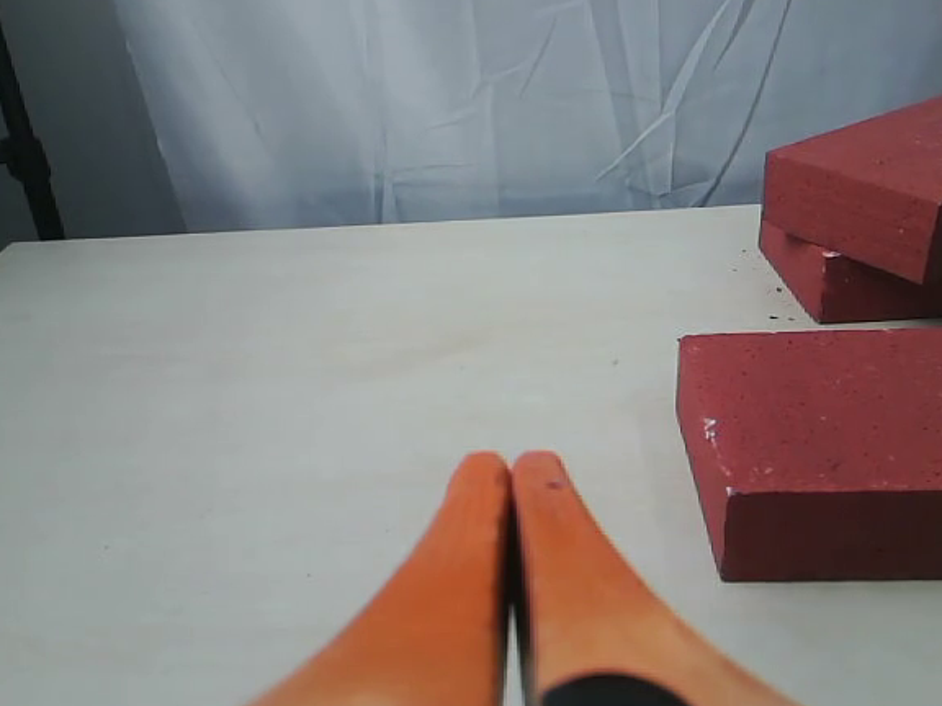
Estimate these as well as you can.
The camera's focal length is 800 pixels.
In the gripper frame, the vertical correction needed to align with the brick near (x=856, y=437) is 10.2cm down.
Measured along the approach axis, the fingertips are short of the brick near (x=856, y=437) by 20.0cm.
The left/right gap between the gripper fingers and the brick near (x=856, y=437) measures 14.8cm to the right.
